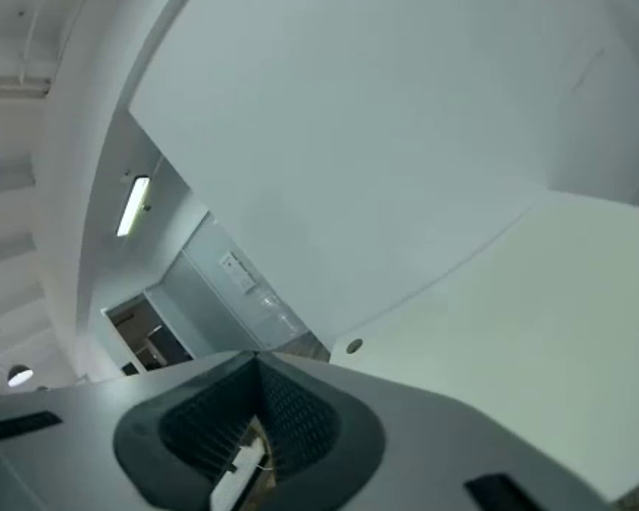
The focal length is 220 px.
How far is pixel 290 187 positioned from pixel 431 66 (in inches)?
22.09

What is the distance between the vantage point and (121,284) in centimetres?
336.2

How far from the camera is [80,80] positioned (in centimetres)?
62.3

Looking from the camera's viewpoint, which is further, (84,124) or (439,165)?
(84,124)

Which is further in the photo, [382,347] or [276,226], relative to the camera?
[276,226]

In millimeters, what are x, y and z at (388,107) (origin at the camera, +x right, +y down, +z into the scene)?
(216, -409, 572)

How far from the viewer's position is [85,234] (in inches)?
43.57

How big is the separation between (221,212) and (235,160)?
0.21 m

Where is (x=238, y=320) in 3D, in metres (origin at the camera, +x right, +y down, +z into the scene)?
(-1.528, 1.309, 4.050)

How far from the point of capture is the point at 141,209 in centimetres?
277.4

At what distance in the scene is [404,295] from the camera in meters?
0.75

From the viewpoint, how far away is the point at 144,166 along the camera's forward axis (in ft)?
7.27

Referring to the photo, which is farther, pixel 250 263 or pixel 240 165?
pixel 250 263

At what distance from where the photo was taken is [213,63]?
0.59 metres

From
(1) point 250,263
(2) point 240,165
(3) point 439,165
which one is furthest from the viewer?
(1) point 250,263

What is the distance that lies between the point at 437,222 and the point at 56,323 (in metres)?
6.45

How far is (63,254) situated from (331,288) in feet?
8.71

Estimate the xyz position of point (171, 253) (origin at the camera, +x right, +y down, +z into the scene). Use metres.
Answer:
(-2.920, -0.019, 3.748)

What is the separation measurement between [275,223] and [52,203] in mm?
2417

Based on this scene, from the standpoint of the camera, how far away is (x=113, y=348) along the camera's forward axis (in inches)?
109.00

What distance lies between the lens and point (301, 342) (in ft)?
11.55

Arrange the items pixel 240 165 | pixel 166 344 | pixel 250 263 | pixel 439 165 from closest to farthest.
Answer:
pixel 439 165 → pixel 240 165 → pixel 166 344 → pixel 250 263

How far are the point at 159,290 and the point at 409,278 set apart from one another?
206.17 inches
